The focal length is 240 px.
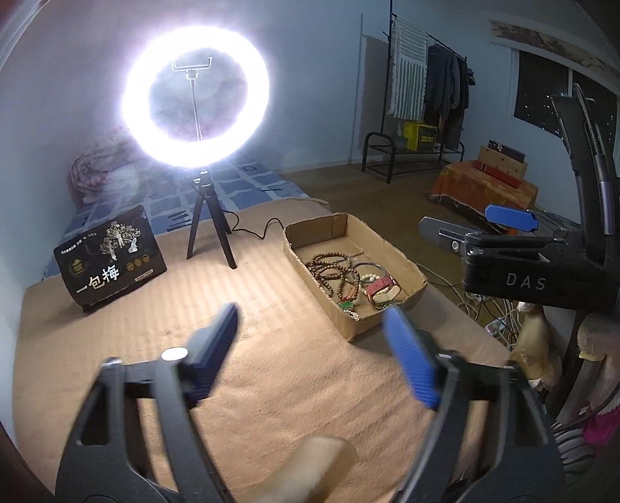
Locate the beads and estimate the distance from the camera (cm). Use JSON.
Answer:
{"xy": [329, 271], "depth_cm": 46.9}

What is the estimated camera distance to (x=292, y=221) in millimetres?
638

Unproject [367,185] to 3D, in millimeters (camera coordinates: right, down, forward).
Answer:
(438, -451, 1779)

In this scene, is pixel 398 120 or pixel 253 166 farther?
pixel 398 120

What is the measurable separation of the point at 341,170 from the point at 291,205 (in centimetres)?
149.6

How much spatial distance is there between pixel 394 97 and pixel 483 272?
2.004 meters

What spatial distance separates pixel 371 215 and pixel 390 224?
134mm

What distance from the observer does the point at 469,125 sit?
223.4cm

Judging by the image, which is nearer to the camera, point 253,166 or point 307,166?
point 253,166

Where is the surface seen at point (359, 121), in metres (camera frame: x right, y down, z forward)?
(0.464, -1.167, 2.026)

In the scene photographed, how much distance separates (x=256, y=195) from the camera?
31.38 inches

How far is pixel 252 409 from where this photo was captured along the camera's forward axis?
248 mm

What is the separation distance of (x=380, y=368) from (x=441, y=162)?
310.8 cm

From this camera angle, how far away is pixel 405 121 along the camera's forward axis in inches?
74.59

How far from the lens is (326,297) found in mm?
346

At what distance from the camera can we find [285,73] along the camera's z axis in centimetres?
146.8

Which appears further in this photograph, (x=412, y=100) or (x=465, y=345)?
(x=412, y=100)

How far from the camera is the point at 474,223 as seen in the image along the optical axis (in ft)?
4.518
